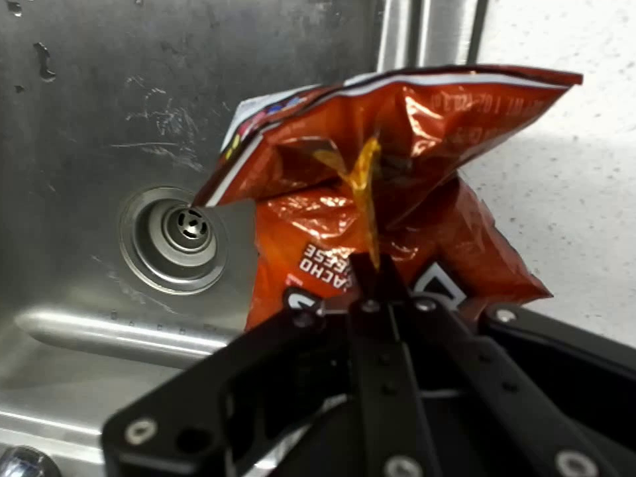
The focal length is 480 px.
Operator: What's the camera's distance to the crumpled orange packet located at (411, 178) (cm)?
Robot: Estimated at 14.8 cm.
Operator: Would you say the counter located at (616, 232) lies more than 20 cm from where the camera is?
Robot: Yes.
Operator: From where this photo was taken, how far away is the surface at (448, 413) (cm)?
Robot: Around 9.4 cm.
Operator: How far away does the surface at (401, 454) sit from the point where this was shot (cm)?
Robot: Around 7.4 cm.
